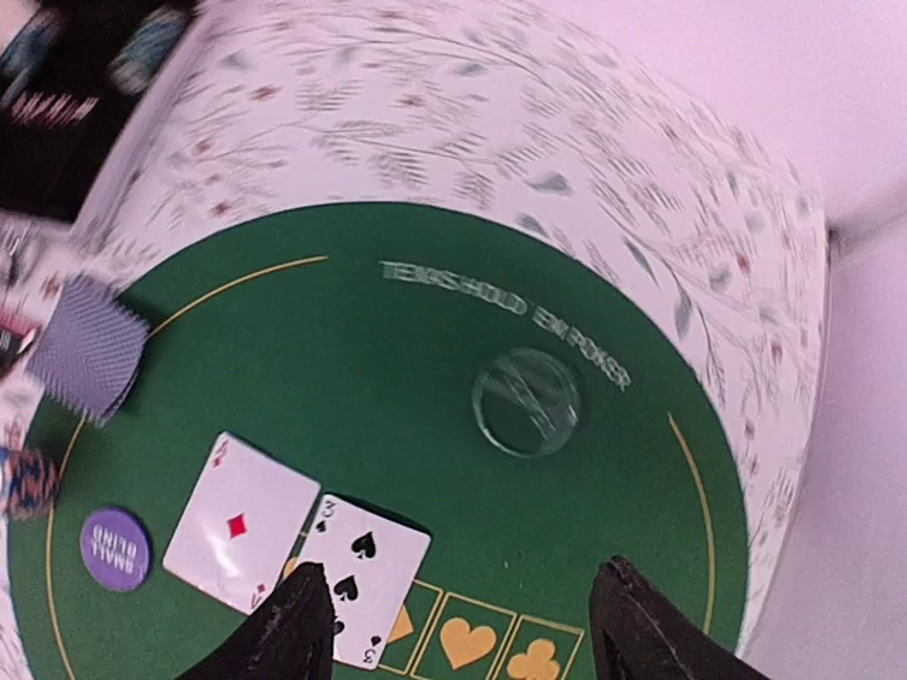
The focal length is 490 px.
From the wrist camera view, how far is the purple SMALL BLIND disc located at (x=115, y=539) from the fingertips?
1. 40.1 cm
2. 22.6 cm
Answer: 2. 22.6 cm
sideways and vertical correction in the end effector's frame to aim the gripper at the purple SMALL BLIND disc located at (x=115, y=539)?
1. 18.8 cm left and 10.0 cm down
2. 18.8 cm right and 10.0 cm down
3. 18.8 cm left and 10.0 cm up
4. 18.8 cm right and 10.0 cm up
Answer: 1. 18.8 cm left and 10.0 cm down
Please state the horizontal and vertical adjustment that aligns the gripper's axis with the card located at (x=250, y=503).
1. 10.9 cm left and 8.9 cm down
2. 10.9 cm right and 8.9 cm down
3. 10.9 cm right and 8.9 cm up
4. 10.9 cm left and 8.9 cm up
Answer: 1. 10.9 cm left and 8.9 cm down
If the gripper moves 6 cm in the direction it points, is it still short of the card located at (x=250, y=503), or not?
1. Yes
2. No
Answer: 1. Yes
